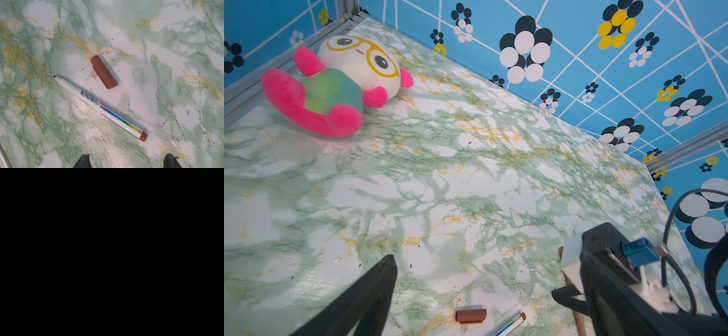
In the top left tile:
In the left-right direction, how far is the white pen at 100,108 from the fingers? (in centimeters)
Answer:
2.7 cm left
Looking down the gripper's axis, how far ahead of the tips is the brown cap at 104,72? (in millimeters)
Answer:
98 mm
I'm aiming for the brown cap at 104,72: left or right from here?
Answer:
left
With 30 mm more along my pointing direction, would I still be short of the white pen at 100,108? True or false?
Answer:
true
